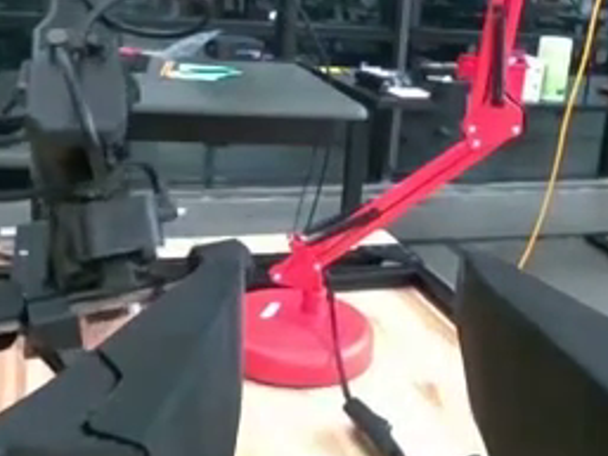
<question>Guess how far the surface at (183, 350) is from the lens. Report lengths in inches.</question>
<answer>~2.9 inches.</answer>
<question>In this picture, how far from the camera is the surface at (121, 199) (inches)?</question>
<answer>~18.1 inches.</answer>
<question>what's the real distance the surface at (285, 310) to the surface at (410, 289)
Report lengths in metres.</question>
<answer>~0.194 metres.</answer>
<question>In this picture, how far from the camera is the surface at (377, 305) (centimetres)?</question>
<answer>~80.9 centimetres.</answer>
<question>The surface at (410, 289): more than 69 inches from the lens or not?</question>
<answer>No.</answer>
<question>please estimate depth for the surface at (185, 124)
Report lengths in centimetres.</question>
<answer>~106.3 centimetres.</answer>
